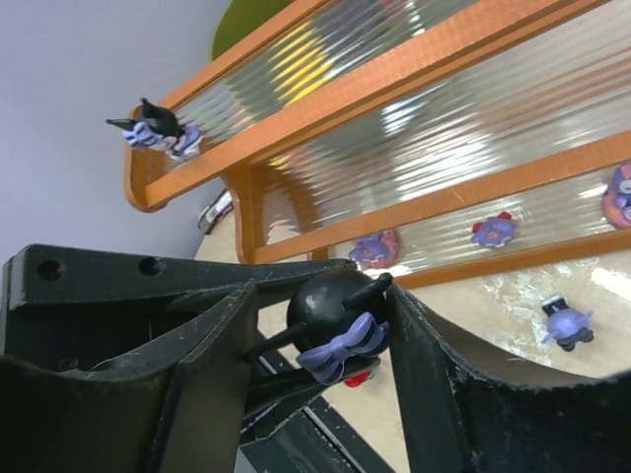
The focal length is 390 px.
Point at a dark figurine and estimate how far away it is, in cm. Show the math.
Location: (338, 310)
Edge pixels: (293, 296), (371, 357)
Span in pixels = √((371 - 293)² + (357 - 296)²) = 99 px
Real span ≈ 3.4 cm
Depth = focal length · real span / span in pixels = 390 · 3.4 / 99 = 13.4 cm
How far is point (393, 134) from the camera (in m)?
0.418
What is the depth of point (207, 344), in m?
0.087
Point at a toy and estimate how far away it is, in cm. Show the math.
Location: (568, 324)
Edge pixels: (566, 304), (568, 350)
Span in pixels = √((568 - 566)² + (350 - 304)²) = 46 px
Real span ≈ 4.6 cm
Depth = focal length · real span / span in pixels = 390 · 4.6 / 46 = 39.0 cm
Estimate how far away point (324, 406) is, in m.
0.549
